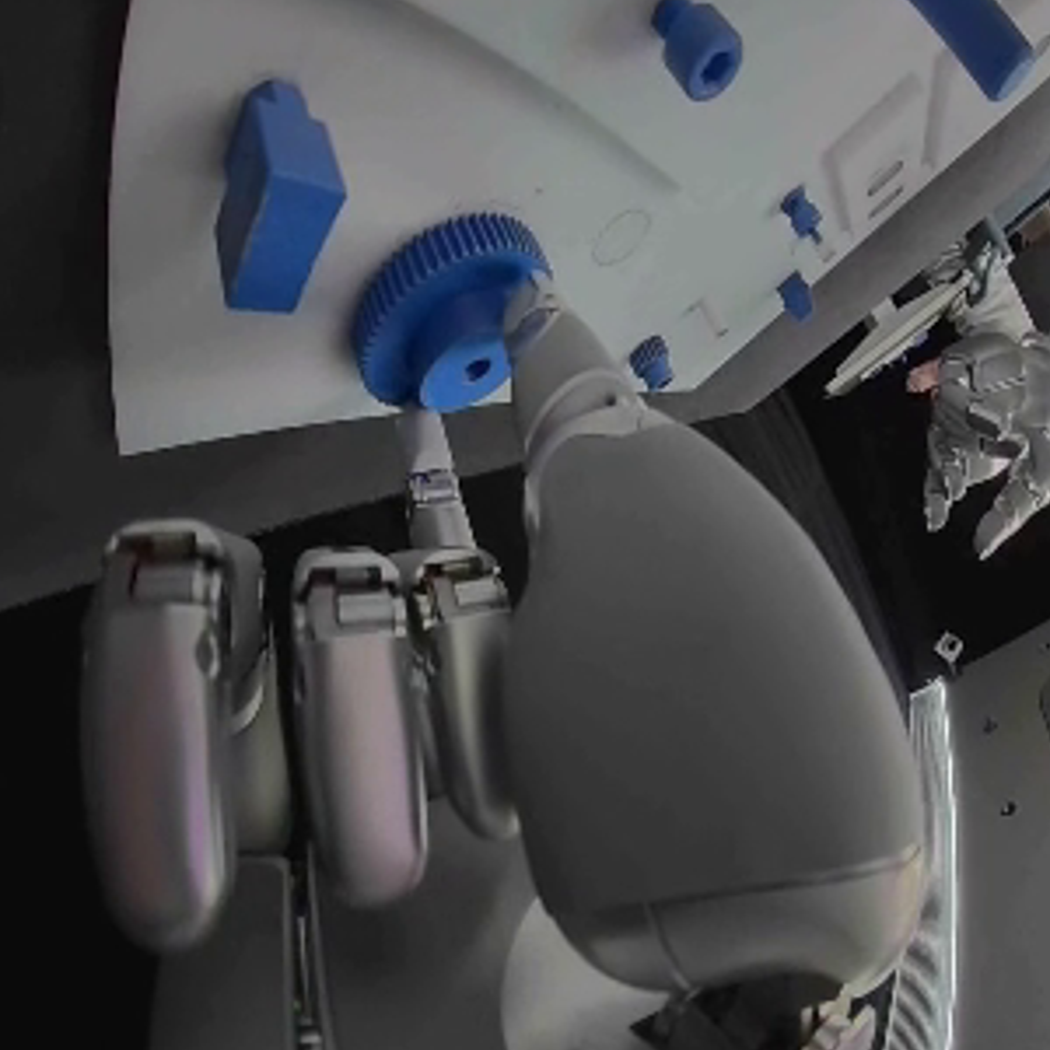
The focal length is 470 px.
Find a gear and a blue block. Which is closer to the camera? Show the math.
Gear: pixel (446, 313), depth ≈ 11.3 cm
Blue block: pixel (274, 187), depth ≈ 5.0 cm
Compare the depths: 5.0 < 11.3
Closer to the camera: blue block
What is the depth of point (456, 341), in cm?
11.4
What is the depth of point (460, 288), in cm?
11.1
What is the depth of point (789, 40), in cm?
9.1
